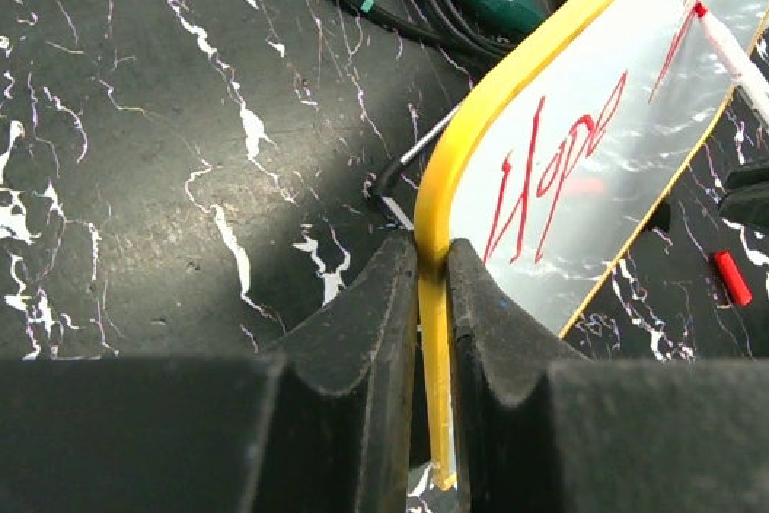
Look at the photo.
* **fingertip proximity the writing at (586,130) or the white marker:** writing
